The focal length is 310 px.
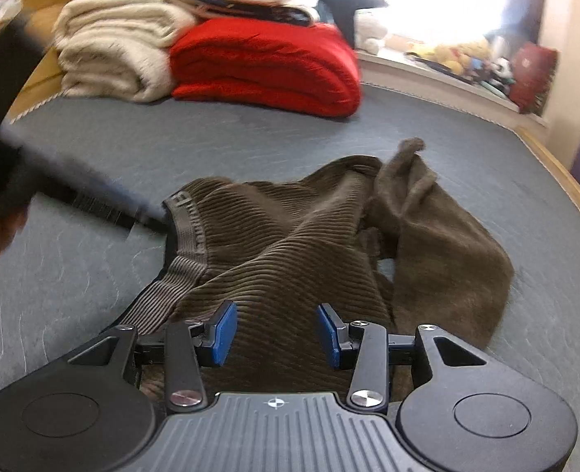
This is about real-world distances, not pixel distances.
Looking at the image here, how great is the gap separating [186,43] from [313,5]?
403 mm

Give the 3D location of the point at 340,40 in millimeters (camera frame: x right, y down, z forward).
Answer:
(156, -587, 783)

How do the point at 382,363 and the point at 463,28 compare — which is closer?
the point at 382,363

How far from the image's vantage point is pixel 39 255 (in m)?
0.320

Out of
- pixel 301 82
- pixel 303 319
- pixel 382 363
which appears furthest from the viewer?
pixel 301 82

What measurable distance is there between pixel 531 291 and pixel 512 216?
0.232m

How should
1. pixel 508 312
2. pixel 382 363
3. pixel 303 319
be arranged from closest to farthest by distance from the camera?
pixel 382 363, pixel 303 319, pixel 508 312

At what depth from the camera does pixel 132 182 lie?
48.9 cm

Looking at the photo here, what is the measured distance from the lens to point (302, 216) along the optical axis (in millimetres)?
433

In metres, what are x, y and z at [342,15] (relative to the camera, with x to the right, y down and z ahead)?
(0.165, -0.676, 0.755)

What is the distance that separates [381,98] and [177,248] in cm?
98.6

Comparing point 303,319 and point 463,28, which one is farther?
point 463,28

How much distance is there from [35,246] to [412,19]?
66.96 inches

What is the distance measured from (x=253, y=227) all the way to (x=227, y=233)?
36 millimetres

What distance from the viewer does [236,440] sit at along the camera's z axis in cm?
4.5

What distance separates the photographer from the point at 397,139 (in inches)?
29.71

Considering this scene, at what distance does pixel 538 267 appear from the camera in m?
0.432

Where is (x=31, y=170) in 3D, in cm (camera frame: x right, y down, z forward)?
(-12.4, -3.2, 10.6)

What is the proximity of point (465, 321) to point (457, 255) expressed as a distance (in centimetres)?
9.8

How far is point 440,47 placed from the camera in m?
1.099

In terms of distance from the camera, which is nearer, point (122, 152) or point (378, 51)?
point (122, 152)

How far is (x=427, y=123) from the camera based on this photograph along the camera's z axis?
90.0 centimetres

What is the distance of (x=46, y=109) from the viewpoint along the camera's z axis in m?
0.744
